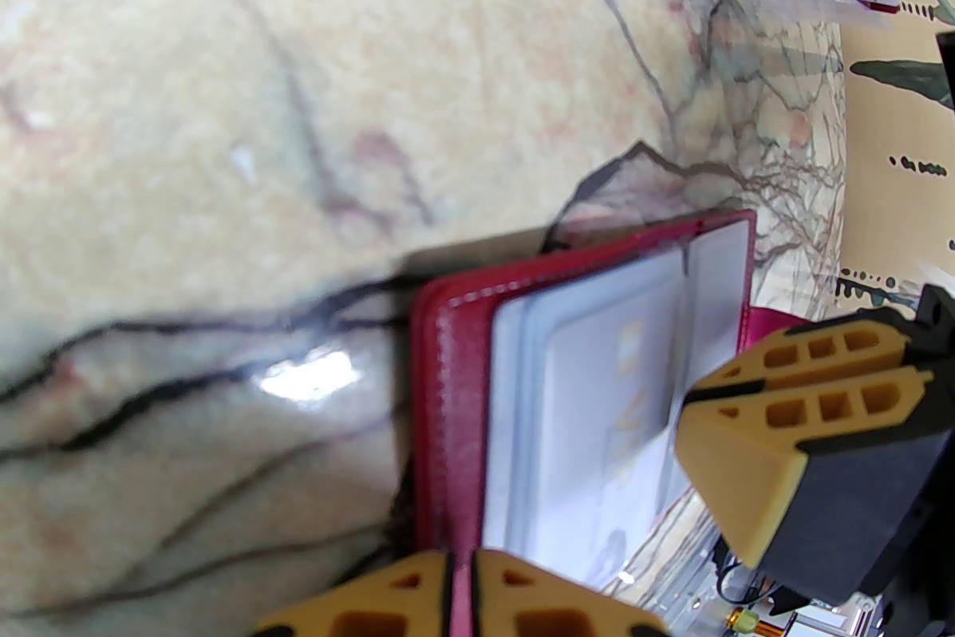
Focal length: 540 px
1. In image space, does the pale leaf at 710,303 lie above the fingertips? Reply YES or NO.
YES.
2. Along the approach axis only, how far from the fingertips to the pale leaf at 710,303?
6.5 centimeters from the fingertips.
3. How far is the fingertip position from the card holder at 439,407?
3.4 centimeters in a straight line.
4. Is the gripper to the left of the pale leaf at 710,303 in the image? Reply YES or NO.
YES
